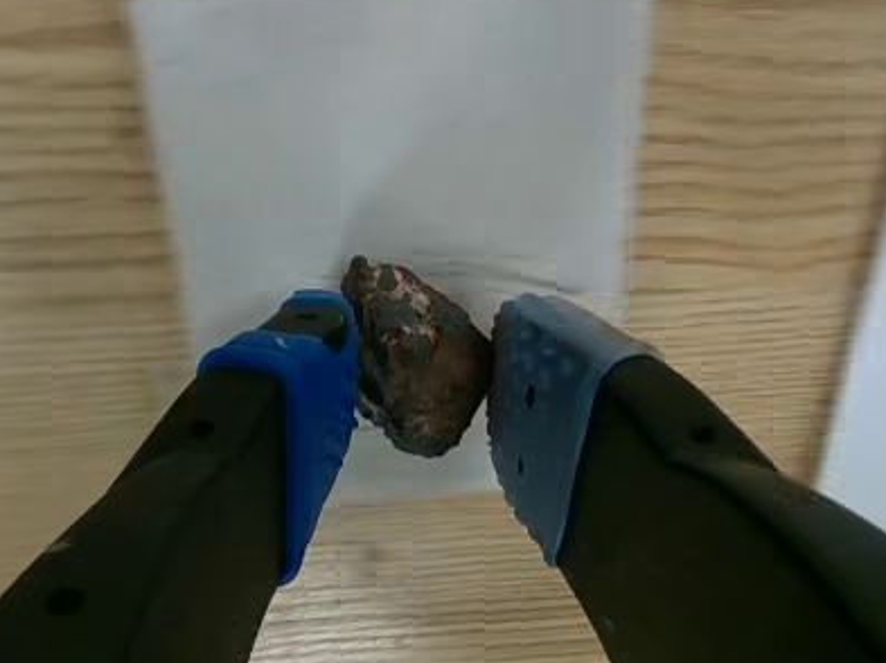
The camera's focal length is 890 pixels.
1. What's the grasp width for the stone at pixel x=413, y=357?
2.0 cm
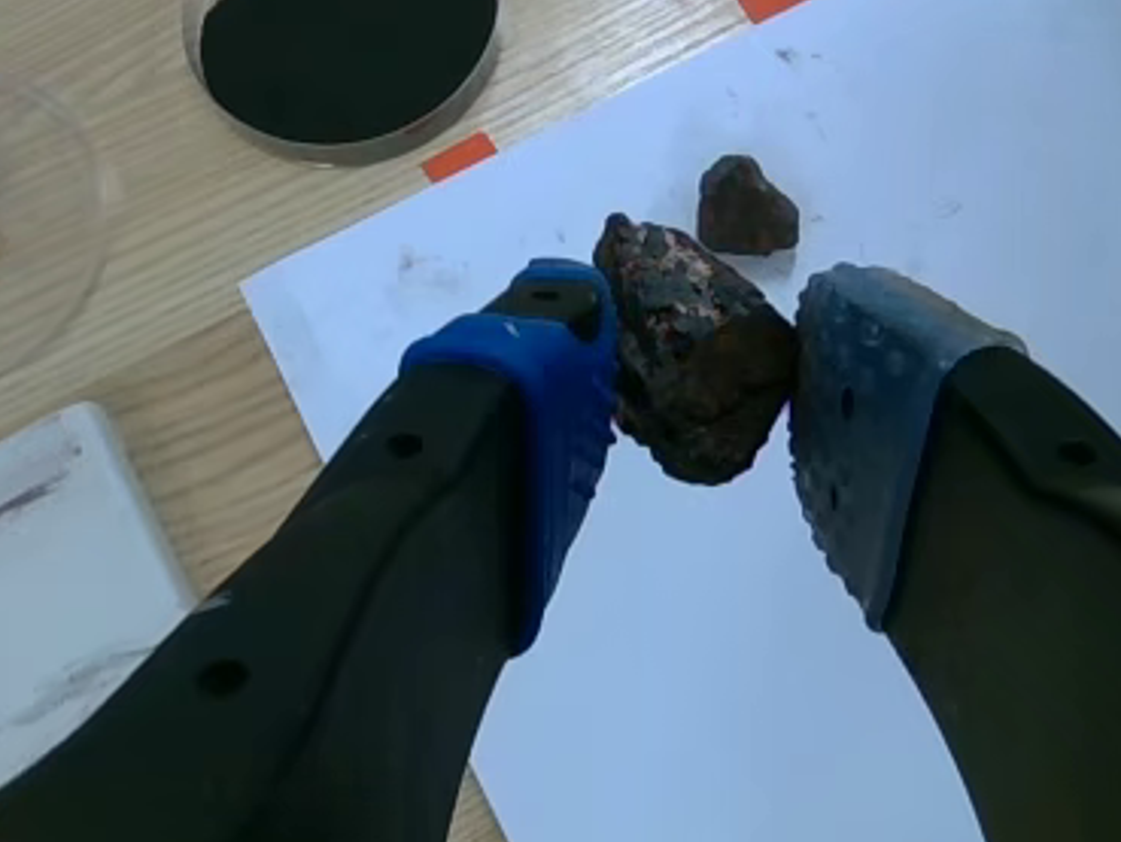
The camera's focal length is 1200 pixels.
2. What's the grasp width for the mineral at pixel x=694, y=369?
2.0 cm
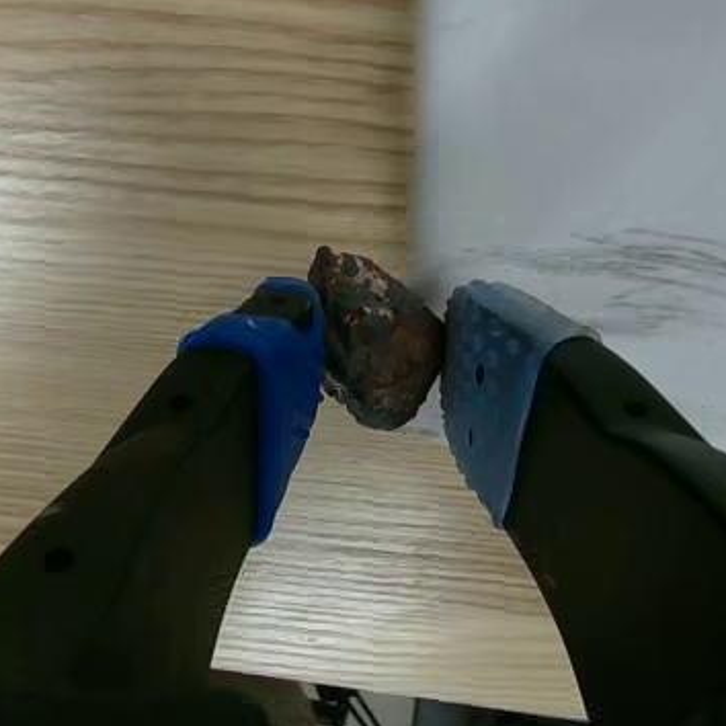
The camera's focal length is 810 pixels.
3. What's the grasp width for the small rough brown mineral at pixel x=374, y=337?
2.0 cm
